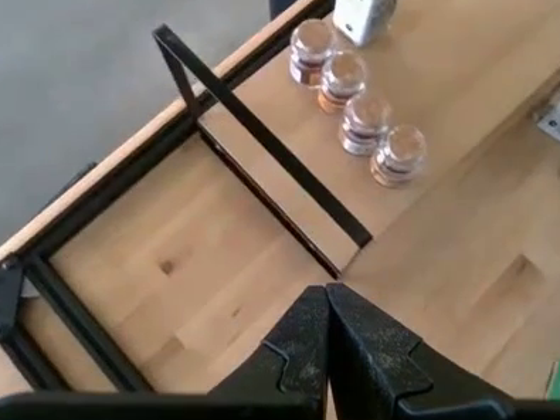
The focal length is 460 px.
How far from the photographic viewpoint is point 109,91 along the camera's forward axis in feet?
4.853

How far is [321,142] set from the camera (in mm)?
433

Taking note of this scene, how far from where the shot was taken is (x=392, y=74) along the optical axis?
45.4 cm

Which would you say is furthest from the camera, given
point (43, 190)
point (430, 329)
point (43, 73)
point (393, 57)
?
point (43, 73)

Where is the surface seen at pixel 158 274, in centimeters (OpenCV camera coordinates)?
(-12.0, 6.4, 45.1)

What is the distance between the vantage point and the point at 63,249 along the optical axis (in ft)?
1.509

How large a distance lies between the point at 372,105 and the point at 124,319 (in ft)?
0.994

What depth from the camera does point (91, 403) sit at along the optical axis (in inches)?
1.34

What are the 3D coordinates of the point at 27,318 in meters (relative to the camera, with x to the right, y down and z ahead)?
(-0.242, 0.104, 0.434)

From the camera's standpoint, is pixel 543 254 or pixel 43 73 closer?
pixel 543 254

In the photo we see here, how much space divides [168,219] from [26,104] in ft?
4.215

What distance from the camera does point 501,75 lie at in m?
0.450

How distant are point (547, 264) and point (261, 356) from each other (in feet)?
1.507

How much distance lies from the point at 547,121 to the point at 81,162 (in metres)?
1.293

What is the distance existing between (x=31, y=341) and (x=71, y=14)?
147.2cm

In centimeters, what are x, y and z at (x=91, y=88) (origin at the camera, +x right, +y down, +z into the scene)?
(-60.9, -39.1, 148.6)

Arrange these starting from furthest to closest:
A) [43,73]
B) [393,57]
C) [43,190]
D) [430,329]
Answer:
[43,73]
[43,190]
[393,57]
[430,329]

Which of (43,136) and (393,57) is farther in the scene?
(43,136)

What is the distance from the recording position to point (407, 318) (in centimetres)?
43.3

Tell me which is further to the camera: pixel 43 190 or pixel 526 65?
pixel 43 190

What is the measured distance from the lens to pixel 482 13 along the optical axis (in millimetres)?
470

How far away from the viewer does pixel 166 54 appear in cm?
34.2

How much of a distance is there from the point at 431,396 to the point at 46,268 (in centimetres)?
45.4
